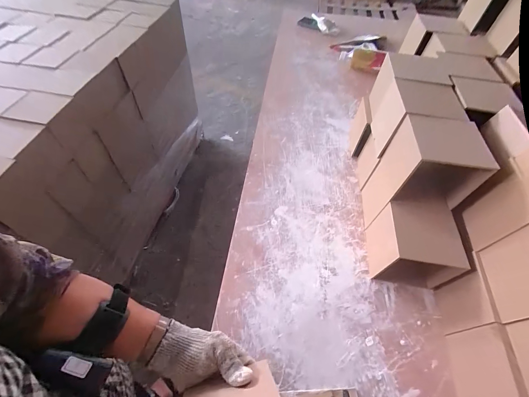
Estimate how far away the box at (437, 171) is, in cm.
47.8
